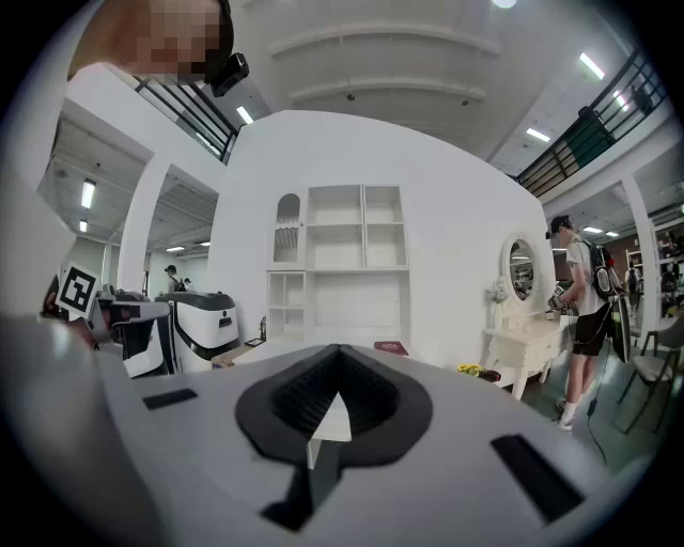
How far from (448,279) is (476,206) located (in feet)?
2.533

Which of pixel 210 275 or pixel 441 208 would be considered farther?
pixel 210 275

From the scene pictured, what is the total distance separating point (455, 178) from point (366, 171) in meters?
0.883

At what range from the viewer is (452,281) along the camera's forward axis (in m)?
1.160

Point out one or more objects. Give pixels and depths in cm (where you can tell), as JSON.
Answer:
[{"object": "person", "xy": [586, 311]}, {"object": "white dressing table", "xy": [529, 347]}, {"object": "red book", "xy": [388, 347], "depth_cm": 84.6}]

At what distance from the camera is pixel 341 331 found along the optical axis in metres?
1.239

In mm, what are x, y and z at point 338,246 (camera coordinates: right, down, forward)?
(-27, -182, 1300)

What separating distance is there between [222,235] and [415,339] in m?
2.203

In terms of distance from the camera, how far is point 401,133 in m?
1.391

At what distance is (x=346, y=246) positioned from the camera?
129.2 centimetres

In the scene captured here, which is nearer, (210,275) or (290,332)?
(290,332)

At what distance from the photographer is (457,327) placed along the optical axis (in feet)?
3.665

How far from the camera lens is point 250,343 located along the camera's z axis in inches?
43.76

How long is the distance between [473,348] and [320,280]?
1.473 m

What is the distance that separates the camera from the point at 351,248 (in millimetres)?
1286

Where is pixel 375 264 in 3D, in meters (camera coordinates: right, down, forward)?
(0.273, -0.034, 1.270)

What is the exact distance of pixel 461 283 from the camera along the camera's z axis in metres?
1.149

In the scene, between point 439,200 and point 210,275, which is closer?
point 439,200
